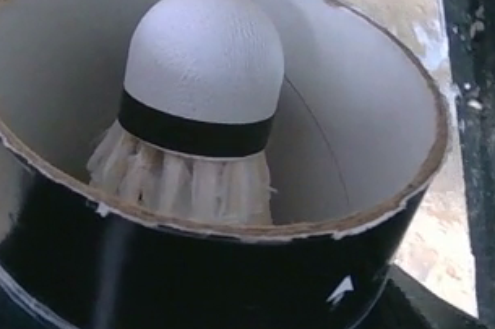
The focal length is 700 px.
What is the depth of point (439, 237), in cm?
16.3
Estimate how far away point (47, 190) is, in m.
0.08
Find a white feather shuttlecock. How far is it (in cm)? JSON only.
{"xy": [179, 161], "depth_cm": 10.3}
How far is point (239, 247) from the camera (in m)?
0.07
